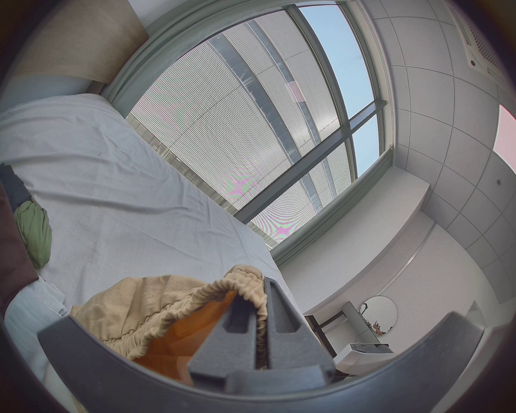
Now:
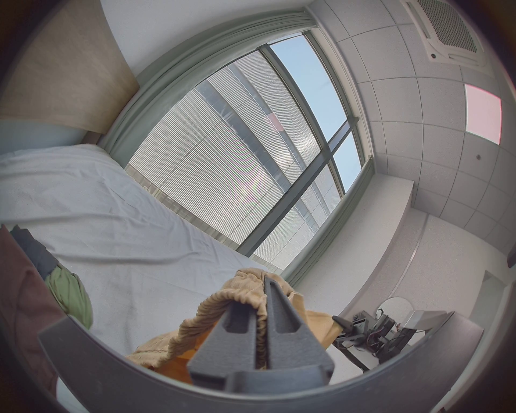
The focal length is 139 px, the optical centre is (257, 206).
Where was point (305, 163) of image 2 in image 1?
[321, 136]
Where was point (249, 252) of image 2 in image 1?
[247, 219]
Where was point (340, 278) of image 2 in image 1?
[334, 263]
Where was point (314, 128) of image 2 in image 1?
[337, 102]
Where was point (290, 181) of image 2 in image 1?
[301, 153]
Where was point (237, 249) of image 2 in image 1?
[235, 214]
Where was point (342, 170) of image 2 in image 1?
[358, 152]
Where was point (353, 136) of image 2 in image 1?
[377, 120]
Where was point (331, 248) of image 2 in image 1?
[331, 231]
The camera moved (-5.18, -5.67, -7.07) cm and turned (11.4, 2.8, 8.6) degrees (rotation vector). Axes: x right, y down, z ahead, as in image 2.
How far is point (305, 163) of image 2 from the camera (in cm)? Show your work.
In image 1: (321, 136)
Lens distortion: too large to triangulate
Depth ≈ 163.2 cm
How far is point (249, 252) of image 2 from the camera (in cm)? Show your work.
In image 1: (247, 219)
Lens distortion: small
With the camera's turn undone = (247, 219) rotated by (-11.4, -2.8, -8.6) degrees = (244, 250)
Parallax in x = 244 - 249 = -5 px, too small to triangulate
Depth ≈ 145.2 cm
